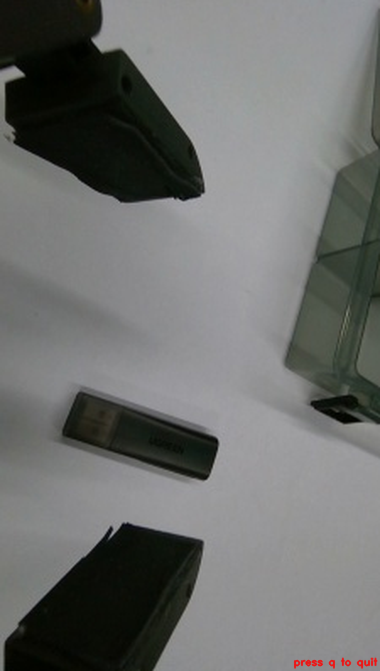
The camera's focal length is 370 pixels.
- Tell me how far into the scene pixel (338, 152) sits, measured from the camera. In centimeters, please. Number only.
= 21.7
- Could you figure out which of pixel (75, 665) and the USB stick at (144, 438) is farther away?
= USB stick at (144, 438)
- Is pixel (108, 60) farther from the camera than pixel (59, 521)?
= no
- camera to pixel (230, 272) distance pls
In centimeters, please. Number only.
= 17.0
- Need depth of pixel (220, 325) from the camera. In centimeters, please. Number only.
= 16.5
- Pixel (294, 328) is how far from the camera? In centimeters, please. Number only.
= 19.1
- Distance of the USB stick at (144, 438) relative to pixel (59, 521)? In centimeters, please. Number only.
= 4.0
